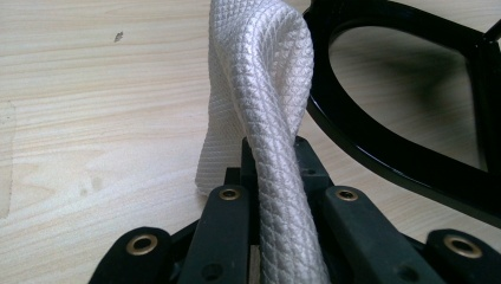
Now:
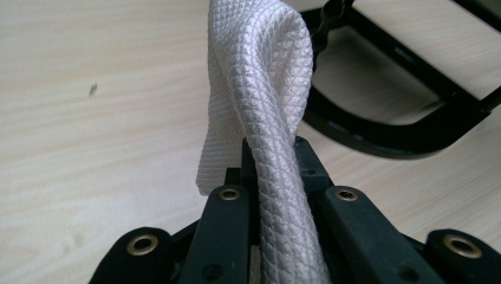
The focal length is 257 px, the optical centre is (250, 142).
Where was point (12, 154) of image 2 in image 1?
[33, 92]
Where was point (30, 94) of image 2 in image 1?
[53, 35]
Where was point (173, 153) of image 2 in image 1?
[199, 106]
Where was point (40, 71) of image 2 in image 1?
[65, 14]
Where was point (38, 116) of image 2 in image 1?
[61, 58]
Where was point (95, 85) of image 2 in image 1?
[120, 33]
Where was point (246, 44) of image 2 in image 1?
moved
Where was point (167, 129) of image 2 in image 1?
[194, 82]
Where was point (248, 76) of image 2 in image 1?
moved
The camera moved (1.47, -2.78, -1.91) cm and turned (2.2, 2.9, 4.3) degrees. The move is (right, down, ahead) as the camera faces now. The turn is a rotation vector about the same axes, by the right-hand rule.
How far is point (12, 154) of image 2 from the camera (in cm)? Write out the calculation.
In image 1: (33, 92)
Lens distortion: small
Without the rotation = (33, 92) rotated by (-2.2, -2.9, -4.3) degrees = (8, 118)
Disparity in y = 118 - 154 = -36 px
Pixels from centre = 118 - 142 = -24 px
Depth = (focal length · move down - pixels from centre · move ahead) / disparity = (257 · (-2.78) - (-24) · (-1.91)) / (-36) = (-714.46 - 45.84) / (-36) = -760.3 / (-36) = 21.1 cm
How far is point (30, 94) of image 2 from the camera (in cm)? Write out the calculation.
In image 1: (53, 35)
Lens distortion: small
Without the rotation = (53, 35) rotated by (-2.2, -2.9, -4.3) degrees = (27, 58)
Disparity in y = 58 - 94 = -36 px
Pixels from centre = 58 - 142 = -84 px
Depth = (focal length · move down - pixels from centre · move ahead) / disparity = (257 · (-2.78) - (-84) · (-1.91)) / (-36) = (-714.46 - 160.44) / (-36) = -874.9 / (-36) = 24.3 cm
